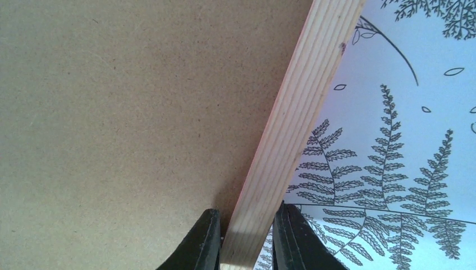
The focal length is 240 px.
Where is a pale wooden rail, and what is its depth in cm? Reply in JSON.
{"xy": [333, 16], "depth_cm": 7.5}
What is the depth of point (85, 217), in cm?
11.1
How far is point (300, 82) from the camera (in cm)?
7.9
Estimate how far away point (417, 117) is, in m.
0.087
